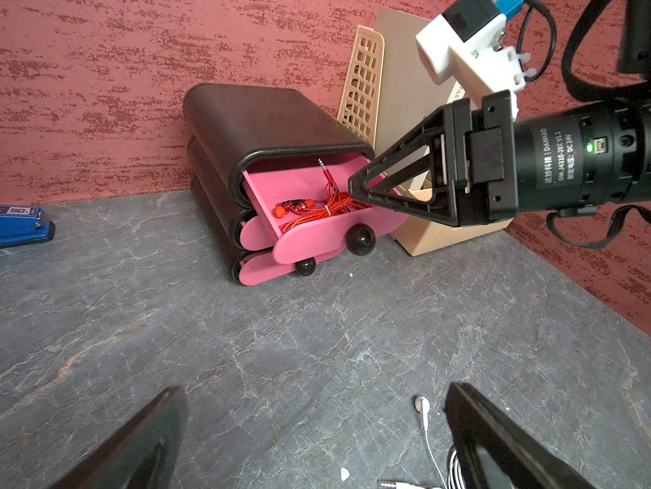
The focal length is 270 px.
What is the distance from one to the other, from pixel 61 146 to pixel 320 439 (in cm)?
51.0

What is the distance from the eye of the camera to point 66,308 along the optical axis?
0.976 feet

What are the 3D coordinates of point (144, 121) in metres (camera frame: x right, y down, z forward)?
(-0.289, -0.184, 0.427)

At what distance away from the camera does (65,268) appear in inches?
13.09

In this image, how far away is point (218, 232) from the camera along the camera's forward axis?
1.231 ft

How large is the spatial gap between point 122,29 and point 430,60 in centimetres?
40.3

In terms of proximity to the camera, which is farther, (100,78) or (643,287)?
(643,287)

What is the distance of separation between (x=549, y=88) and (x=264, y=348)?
0.748m

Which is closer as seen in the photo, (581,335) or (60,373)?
(60,373)

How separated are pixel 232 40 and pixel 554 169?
0.464 meters

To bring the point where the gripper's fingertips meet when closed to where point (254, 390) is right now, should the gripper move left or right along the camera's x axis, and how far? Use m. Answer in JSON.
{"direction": "left", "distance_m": 0.072}

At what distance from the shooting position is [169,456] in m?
0.084

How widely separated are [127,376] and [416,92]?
0.523 meters

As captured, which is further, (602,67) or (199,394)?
(602,67)

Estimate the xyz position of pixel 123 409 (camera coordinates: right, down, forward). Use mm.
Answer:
(-186, 142, 246)

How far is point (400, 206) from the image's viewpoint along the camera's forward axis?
0.620 ft

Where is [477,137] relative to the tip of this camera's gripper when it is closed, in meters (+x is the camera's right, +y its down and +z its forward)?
(0.088, -0.106, 0.061)

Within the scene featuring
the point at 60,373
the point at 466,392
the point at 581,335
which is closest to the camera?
the point at 466,392

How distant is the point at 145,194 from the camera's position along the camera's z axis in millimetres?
463

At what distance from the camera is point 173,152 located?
1.571 feet

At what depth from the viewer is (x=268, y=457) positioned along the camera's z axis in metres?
0.248

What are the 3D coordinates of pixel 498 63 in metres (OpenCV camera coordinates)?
(0.117, -0.115, 0.189)

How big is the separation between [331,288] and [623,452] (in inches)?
15.24

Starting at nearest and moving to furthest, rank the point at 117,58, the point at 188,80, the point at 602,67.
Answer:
the point at 117,58, the point at 188,80, the point at 602,67

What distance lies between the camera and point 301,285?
1.316ft

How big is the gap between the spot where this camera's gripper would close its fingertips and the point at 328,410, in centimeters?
22.4

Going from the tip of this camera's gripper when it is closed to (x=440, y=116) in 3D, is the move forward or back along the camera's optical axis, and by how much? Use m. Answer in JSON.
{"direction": "forward", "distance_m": 0.071}
